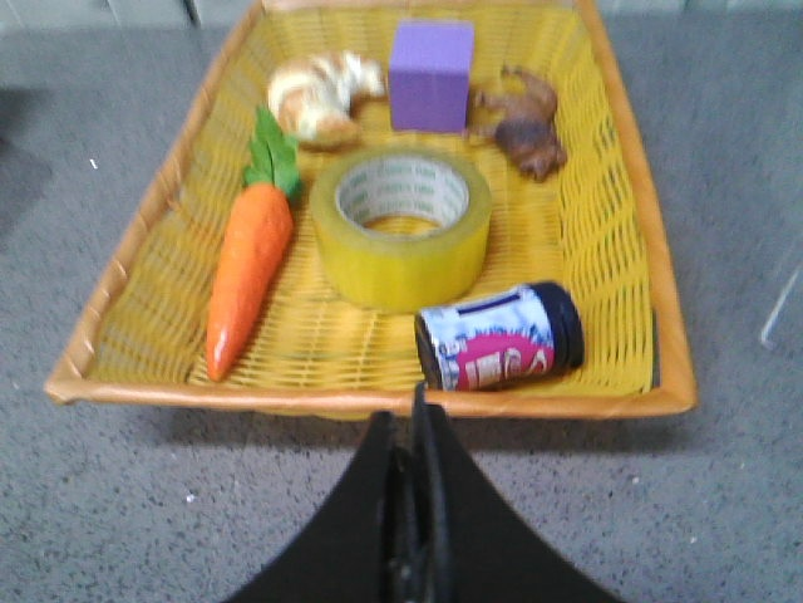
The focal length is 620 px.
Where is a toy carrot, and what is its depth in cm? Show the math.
Location: (257, 235)
Edges: (224, 240), (283, 256)
Span in pixels = √((283 − 224)² + (256 − 240)²) = 61 px
Real span ≈ 3.7 cm
Distance from the camera = focal length × real span ÷ span in pixels = 620 × 3.7 ÷ 61 = 37.6 cm
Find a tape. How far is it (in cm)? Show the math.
Location: (385, 270)
Edges: (315, 228), (487, 228)
Span in pixels = 487 − 315 = 172 px
Real span ≈ 9.9 cm
Distance from the camera = focal length × real span ÷ span in pixels = 620 × 9.9 ÷ 172 = 35.7 cm
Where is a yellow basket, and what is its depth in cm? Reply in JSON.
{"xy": [324, 357], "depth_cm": 35.5}
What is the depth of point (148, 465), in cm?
32.5
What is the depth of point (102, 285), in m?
0.321
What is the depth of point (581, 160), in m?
0.417
